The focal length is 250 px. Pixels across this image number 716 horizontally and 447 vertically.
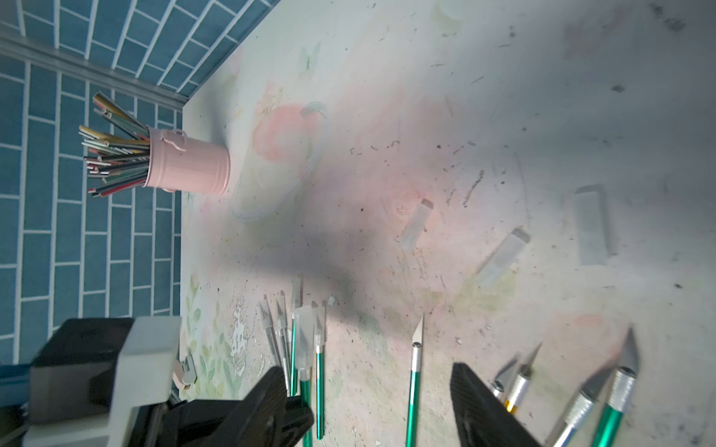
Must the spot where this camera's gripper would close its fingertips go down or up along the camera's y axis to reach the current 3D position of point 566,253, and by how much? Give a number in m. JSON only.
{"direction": "up", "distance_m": 0.038}

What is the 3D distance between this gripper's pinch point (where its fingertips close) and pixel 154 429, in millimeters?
125

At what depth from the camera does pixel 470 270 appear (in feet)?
0.648

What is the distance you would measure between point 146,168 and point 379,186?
37.5cm

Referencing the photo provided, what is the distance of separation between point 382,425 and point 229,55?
65.6 cm

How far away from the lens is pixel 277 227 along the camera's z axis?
36.8cm

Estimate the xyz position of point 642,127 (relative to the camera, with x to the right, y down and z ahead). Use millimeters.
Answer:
(158, -54, 141)

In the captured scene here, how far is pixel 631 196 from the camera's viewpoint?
143mm

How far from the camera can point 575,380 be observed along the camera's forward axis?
0.512 ft

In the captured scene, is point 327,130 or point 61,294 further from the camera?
point 61,294

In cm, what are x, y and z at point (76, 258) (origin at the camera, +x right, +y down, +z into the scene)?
(-61.4, 5.4, 54.3)

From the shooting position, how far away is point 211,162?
44.7cm

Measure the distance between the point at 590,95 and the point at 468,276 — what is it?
0.132 m

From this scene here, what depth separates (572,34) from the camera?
0.529 feet

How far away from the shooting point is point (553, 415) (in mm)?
163

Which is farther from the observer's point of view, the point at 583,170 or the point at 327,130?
the point at 327,130

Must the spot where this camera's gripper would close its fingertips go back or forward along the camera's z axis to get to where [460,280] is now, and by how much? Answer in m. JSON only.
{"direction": "forward", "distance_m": 0.106}

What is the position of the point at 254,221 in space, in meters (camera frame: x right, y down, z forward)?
(-0.174, -0.016, 0.411)

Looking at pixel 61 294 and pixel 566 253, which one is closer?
pixel 566 253

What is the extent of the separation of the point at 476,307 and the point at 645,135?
137 mm

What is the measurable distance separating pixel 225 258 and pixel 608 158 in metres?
0.524

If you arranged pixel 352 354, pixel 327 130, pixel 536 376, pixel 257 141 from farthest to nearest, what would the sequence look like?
pixel 257 141 > pixel 327 130 > pixel 352 354 > pixel 536 376

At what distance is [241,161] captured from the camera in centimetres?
44.4

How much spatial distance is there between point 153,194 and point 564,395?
841 millimetres

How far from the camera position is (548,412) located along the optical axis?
16.4 centimetres

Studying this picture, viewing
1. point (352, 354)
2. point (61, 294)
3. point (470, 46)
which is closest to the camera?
point (470, 46)

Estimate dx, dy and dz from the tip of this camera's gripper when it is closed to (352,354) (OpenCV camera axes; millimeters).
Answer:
(-9, 73, 177)
